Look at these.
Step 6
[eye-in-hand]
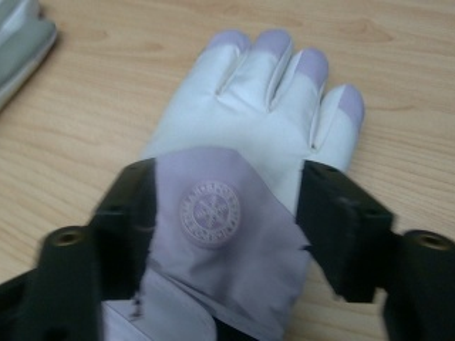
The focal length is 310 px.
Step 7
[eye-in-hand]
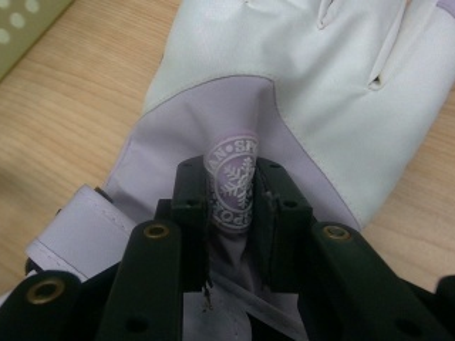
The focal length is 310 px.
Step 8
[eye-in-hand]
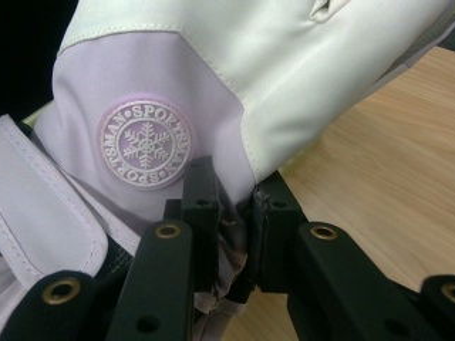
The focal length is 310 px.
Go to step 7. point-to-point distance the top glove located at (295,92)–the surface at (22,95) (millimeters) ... 183
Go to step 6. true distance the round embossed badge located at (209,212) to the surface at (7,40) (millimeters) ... 209
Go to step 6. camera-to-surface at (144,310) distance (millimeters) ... 106
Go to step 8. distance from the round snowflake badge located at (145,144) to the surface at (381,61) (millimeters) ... 67
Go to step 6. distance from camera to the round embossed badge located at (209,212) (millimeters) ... 126
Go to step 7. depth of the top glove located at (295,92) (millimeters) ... 114
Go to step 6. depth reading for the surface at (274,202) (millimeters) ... 139
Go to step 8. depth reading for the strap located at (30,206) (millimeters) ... 83
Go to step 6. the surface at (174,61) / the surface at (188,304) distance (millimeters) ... 181
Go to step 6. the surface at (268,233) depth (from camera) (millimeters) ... 130
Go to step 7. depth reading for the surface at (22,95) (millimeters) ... 195
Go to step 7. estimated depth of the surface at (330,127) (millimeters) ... 117
